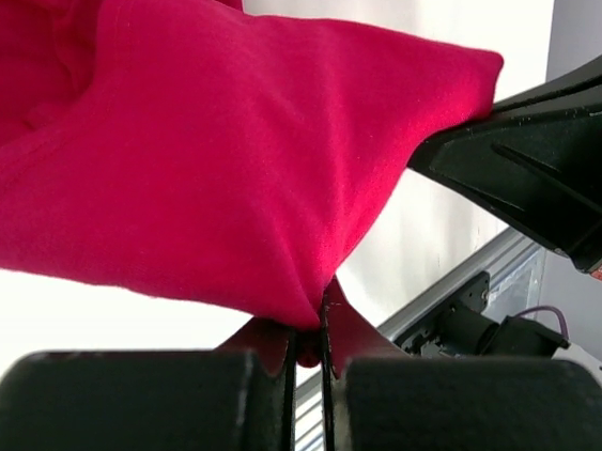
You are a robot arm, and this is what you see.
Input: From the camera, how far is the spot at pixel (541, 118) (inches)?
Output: 5.8 in
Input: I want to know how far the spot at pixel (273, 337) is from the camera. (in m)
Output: 0.088 m
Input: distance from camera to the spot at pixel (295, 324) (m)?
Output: 0.096 m
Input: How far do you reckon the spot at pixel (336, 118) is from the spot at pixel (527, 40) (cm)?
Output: 49.7 cm
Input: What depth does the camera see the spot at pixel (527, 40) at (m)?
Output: 0.503 m
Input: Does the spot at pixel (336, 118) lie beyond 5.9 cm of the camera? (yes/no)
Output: yes
